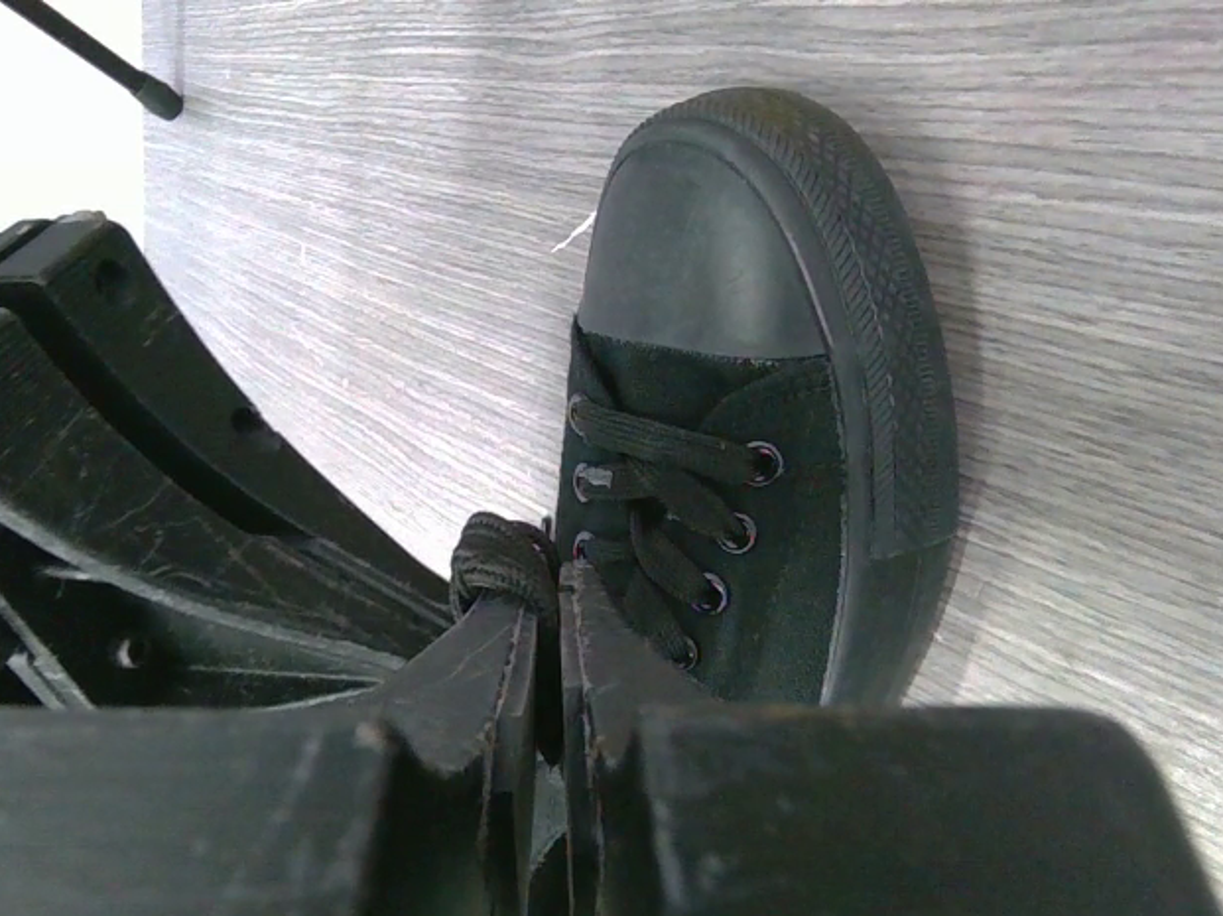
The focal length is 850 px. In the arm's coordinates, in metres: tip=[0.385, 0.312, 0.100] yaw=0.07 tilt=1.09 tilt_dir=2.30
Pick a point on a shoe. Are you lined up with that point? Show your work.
Shoe: at (755, 511)
Where the gripper would land if lowered vertically: (708, 543)
Error right in the image: about 0.009 m
Error up in the image: about 0.007 m
Image right, in the arm's axes = (cos(yaw), sin(yaw)) = (cos(0.07), sin(0.07)) = (0.998, 0.070)
Image up, in the arm's axes = (-sin(yaw), cos(yaw)) = (-0.070, 0.998)
Move = error right * image right + error up * image up = 0.009 * (0.998, 0.070) + 0.007 * (-0.070, 0.998) = (0.008, 0.008) m
Target = tip + move = (0.385, 0.312) + (0.008, 0.008) = (0.393, 0.320) m
Length of the move = sqrt(0.008^2 + 0.008^2) = 0.011 m
Lined up (within 0.02 m)? 0.011 < 0.02, so yes
